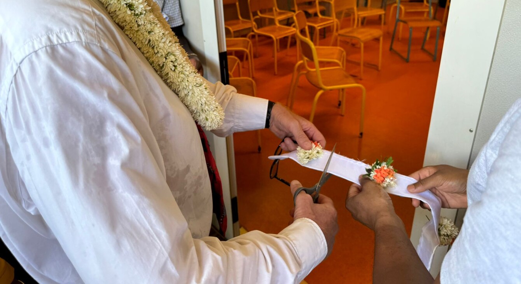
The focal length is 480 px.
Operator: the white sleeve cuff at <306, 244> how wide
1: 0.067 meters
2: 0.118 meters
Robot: 1
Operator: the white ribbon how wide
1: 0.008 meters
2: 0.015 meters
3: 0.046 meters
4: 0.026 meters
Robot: 3
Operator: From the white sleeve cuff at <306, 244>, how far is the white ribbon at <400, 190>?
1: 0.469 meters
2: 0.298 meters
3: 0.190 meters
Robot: 2
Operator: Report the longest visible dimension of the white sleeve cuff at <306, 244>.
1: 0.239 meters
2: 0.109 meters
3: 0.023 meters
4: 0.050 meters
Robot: 2
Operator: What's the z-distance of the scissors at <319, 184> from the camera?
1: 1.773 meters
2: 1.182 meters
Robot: 2
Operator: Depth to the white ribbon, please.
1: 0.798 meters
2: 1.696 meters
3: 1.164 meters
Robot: 3
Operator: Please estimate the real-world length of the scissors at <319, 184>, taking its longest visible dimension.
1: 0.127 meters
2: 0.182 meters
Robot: 2
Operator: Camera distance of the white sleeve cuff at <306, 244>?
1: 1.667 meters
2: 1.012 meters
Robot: 2
